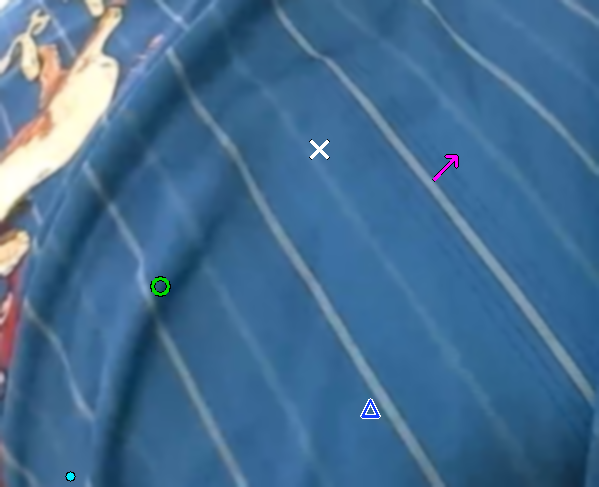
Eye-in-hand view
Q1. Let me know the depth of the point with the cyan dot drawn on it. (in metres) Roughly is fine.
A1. 0.23m

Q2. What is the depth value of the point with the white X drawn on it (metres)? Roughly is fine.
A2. 0.24m

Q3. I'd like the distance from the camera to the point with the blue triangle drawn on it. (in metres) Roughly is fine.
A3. 0.20m

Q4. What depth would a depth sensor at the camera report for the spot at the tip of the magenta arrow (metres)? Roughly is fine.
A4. 0.23m

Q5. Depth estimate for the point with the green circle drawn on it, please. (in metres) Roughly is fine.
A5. 0.24m

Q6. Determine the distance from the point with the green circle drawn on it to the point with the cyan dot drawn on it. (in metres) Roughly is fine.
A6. 0.10m

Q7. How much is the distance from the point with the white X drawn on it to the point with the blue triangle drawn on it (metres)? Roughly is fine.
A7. 0.11m

